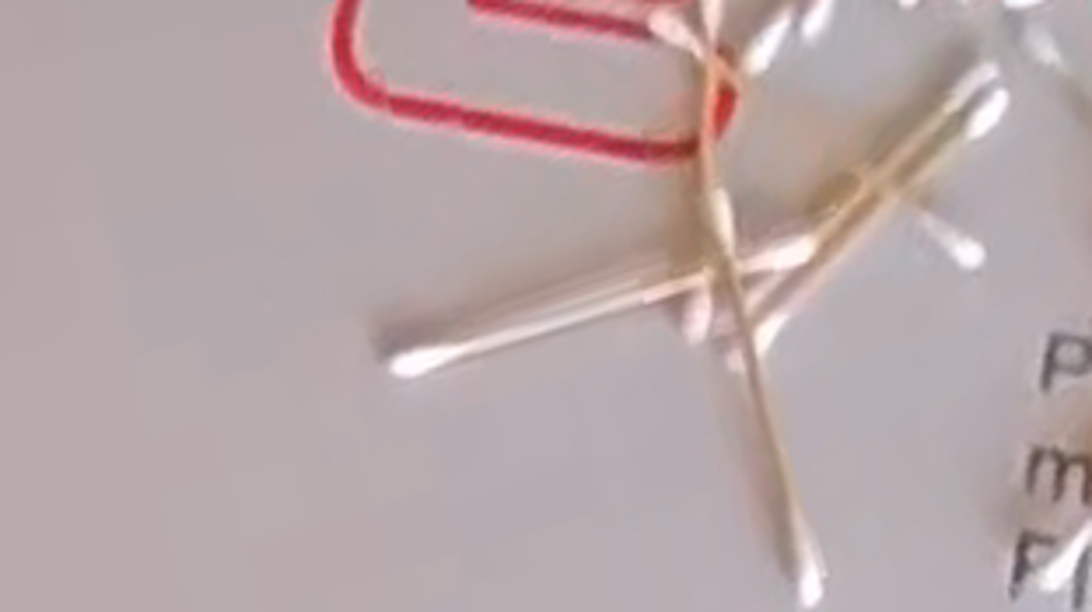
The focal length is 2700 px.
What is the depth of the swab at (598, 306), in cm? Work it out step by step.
Edges: (382, 350), (817, 259)
True size ≈ 7.2 cm
Size in the image = sqrt((817 - 382)^2 + (350 - 259)^2) = 444 px
Distance from the camera = focal length * true size / size in the image = 2700 * 7.2 / 444 = 43.8 cm
